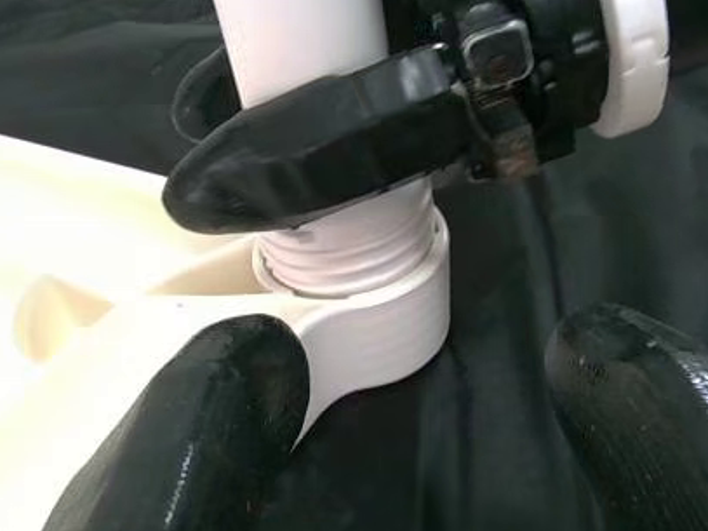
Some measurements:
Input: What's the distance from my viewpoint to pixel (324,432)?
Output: Approximately 205 millimetres
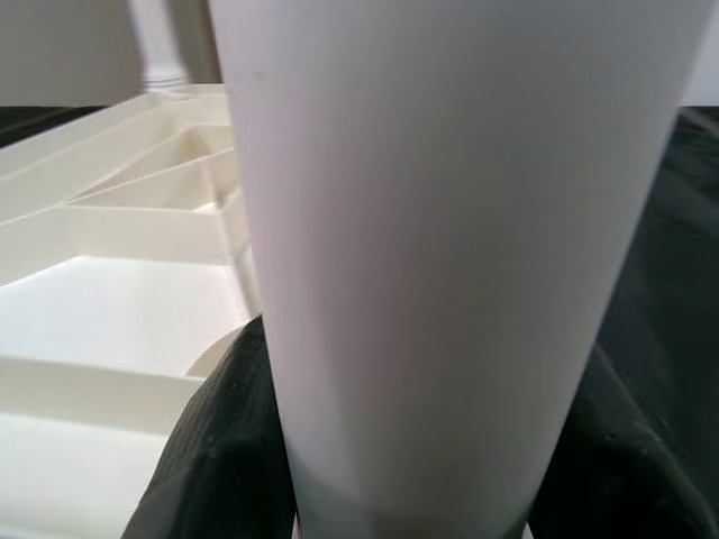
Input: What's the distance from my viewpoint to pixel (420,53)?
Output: Approximately 43 millimetres
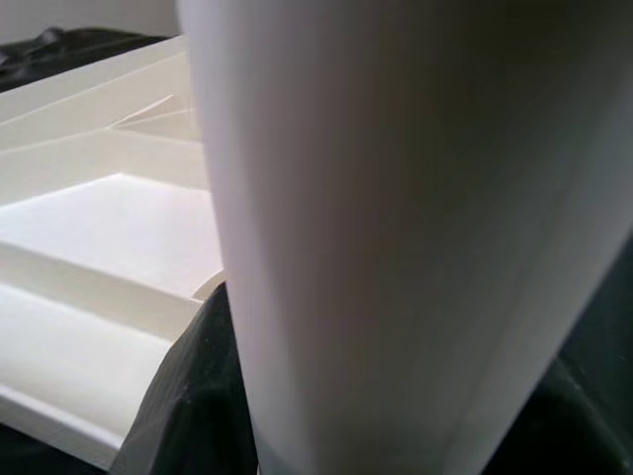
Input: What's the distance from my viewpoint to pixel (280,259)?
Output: Approximately 59 millimetres
